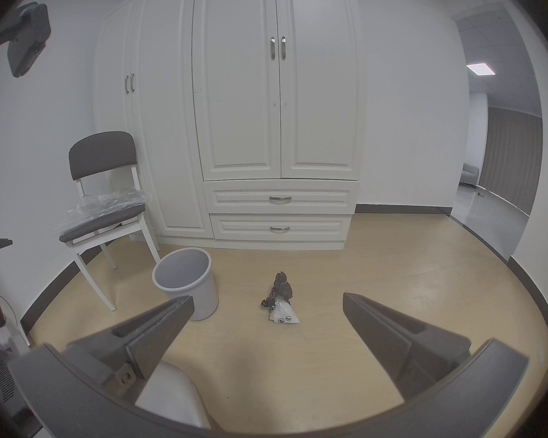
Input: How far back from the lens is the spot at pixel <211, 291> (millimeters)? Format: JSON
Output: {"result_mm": 551}
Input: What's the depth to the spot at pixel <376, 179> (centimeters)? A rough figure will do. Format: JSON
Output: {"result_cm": 131}
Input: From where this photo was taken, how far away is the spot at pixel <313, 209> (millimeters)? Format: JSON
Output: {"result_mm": 821}
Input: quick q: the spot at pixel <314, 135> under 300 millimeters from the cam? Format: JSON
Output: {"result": false}
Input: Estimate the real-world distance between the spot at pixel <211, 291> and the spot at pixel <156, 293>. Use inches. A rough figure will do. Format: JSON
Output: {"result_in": 15}
